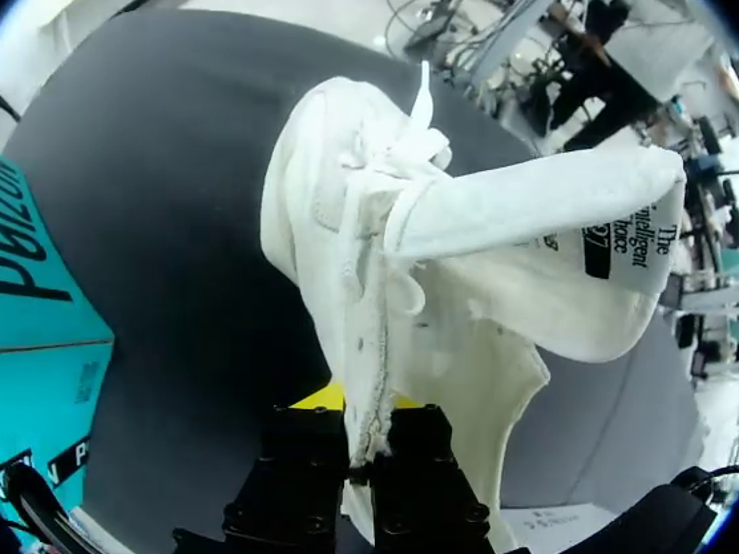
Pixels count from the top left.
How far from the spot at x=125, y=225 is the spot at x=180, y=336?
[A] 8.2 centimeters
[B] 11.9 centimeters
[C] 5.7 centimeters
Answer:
B
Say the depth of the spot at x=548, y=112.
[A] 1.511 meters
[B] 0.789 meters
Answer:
B
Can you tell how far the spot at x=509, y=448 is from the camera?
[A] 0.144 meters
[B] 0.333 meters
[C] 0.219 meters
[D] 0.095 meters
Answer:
C
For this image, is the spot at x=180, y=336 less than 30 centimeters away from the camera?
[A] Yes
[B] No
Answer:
A
